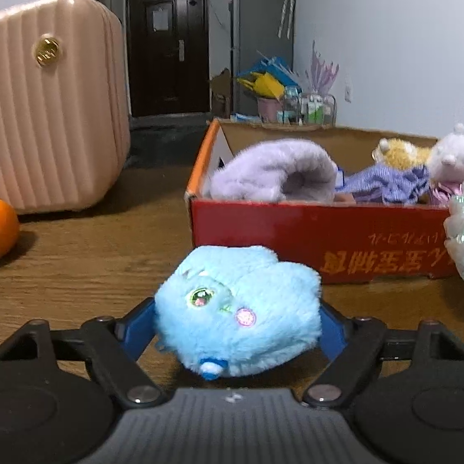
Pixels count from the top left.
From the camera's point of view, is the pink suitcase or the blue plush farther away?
Seen from the camera, of the blue plush and the pink suitcase the further one is the pink suitcase.
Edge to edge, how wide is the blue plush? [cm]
A grasp on the blue plush requires a jaw opening of about 7.3 cm.
